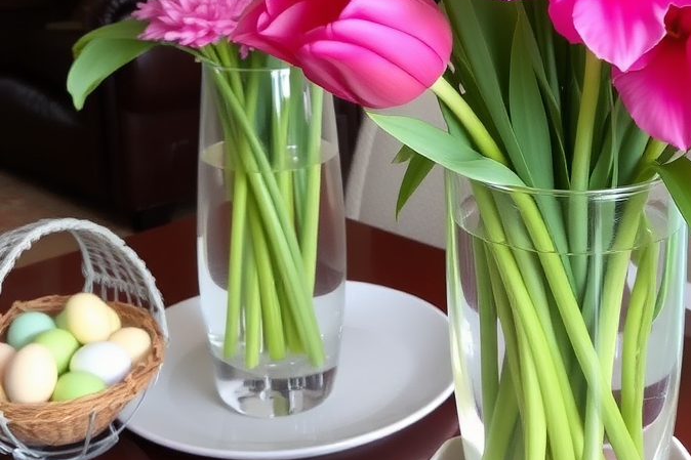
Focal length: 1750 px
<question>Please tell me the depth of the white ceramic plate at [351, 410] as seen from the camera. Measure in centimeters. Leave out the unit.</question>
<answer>124.7</answer>
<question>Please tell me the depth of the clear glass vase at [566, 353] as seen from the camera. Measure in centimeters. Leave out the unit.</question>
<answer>89.9</answer>
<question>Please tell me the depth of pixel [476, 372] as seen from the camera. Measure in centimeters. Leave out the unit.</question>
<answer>93.9</answer>
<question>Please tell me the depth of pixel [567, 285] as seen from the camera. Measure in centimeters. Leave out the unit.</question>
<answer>88.1</answer>
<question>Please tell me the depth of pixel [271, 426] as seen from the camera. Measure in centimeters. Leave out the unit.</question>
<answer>122.3</answer>
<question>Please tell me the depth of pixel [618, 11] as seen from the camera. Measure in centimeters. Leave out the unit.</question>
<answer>75.9</answer>
